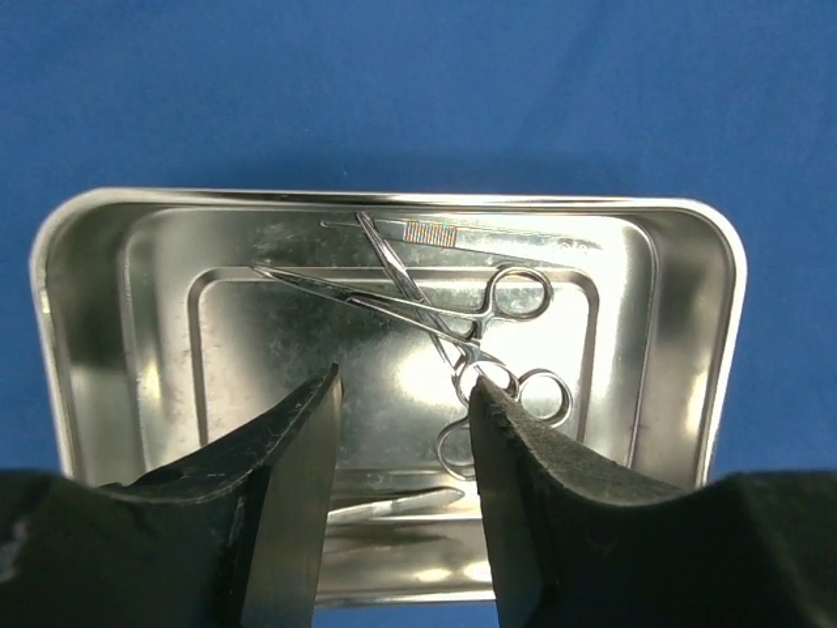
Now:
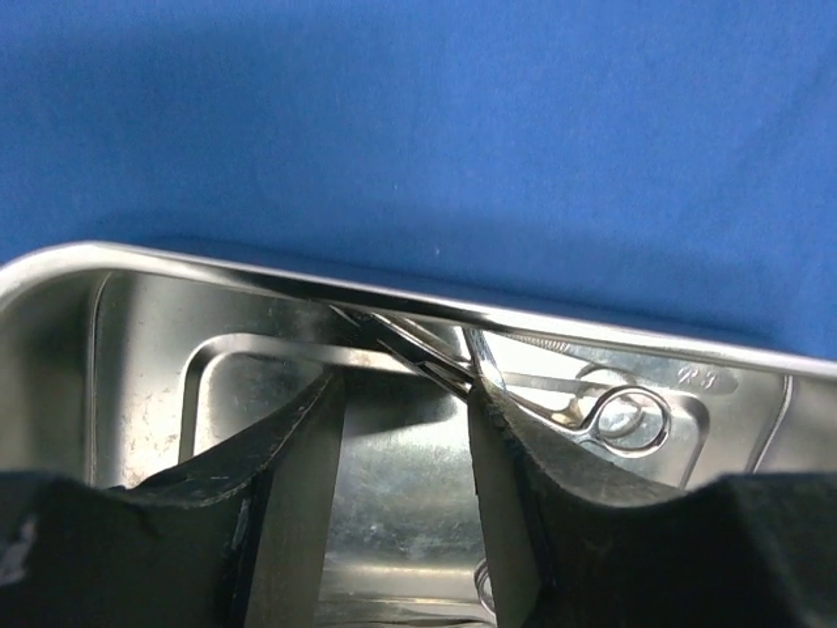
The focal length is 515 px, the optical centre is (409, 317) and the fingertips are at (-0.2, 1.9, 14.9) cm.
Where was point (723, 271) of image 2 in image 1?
[572, 160]
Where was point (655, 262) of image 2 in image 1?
[513, 160]
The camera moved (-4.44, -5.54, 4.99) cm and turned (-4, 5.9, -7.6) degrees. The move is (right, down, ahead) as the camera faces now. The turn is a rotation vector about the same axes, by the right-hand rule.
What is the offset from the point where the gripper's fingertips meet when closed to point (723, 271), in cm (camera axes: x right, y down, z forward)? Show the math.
Match in image 1: (572, 160)
Lens distortion: small
With the camera's turn undone = (572, 160) rotated by (4, -5.9, 7.6) degrees = (540, 145)
Parallax in x = 540 - 723 = -183 px
Pixels from centre = 540 - 409 = 131 px
Depth = (focal length × move right - pixels from centre × move ahead) / parallax = (515 × (-4.44) - 131 × 4.99) / (-183) = (-2286.6 - 653.69) / (-183) = -2940.29 / (-183) = 16.1 cm
Right of the camera ≈ 10.0 cm
Down from the camera ≈ -1.5 cm
From the fingertips = (right, down, depth) - fingertips = (10.0, -1.5, 16.1) - (-0.2, 1.9, 14.9) = (10.2, -3.4, 1.2) cm
Would the fingertips close on that exact spot? no
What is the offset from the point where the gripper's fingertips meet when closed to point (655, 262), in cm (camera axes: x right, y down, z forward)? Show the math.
Match in image 1: (513, 160)
Lens distortion: small
With the camera's turn undone = (513, 160) rotated by (4, -5.9, 7.6) degrees = (483, 135)
Parallax in x = 483 - 655 = -172 px
Pixels from centre = 483 - 409 = 74 px
Depth = (focal length × move right - pixels from centre × move ahead) / parallax = (515 × (-4.44) - 74 × 4.99) / (-172) = (-2286.6 - 369.26) / (-172) = -2655.86 / (-172) = 15.4 cm
Right of the camera = (x - centre x) × depth / focal length = (655 - 409) × 15.4 / 515 = 7.4 cm
Down from the camera = (y - centre y) × depth / focal length = (262 - 317) × 15.4 / 515 = -1.6 cm
From the fingertips = (right, down, depth) - fingertips = (7.4, -1.6, 15.4) - (-0.2, 1.9, 14.9) = (7.6, -3.5, 0.5) cm
Would the fingertips close on that exact spot? no
